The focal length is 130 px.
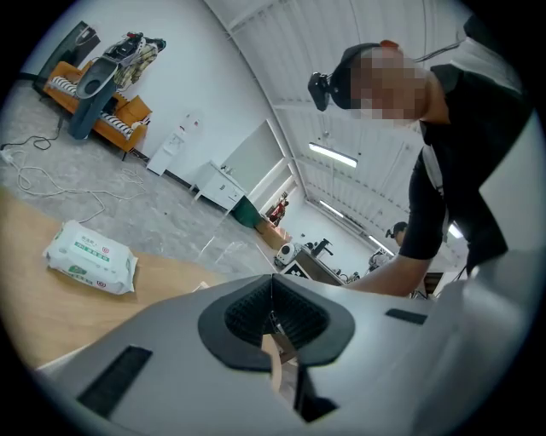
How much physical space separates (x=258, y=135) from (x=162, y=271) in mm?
3613

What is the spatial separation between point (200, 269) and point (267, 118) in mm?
3673

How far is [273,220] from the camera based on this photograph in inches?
195.12

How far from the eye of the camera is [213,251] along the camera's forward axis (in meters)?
1.463

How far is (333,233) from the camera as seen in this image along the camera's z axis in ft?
15.127

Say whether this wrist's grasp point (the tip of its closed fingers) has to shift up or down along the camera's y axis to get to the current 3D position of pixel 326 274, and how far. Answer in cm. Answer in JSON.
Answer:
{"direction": "down", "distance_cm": 30.1}

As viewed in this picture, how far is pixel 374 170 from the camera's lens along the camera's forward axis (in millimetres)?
2336

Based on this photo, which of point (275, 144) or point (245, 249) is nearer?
point (245, 249)

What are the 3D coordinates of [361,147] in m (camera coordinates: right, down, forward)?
(1.809, -1.364, 2.135)

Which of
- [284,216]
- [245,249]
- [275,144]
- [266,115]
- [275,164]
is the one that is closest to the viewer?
[245,249]

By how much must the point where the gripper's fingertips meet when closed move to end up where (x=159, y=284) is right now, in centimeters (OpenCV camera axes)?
(-31.5, 14.0, 14.8)

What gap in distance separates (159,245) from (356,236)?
535.2 cm

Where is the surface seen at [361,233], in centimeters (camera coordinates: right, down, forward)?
(340.0, 74.0, 431.9)

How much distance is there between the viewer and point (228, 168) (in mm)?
2971

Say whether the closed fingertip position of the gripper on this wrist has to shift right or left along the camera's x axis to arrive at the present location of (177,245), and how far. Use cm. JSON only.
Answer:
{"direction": "left", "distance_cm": 90.6}

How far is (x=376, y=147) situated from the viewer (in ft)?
6.061

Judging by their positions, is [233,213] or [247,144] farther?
[233,213]

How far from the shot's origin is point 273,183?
462.1cm

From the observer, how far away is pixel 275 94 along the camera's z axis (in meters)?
2.390

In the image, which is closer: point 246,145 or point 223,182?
point 223,182

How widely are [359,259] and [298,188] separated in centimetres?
373.6

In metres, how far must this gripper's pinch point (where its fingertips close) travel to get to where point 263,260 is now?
2.580

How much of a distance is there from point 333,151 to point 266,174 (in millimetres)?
2333

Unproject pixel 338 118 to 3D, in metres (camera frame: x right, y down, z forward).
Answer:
(1.262, -1.842, 1.965)

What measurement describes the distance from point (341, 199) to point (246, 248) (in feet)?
13.169

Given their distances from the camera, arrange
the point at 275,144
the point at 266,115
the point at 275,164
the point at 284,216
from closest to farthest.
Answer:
the point at 266,115
the point at 275,144
the point at 275,164
the point at 284,216

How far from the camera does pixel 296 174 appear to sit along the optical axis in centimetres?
485.1
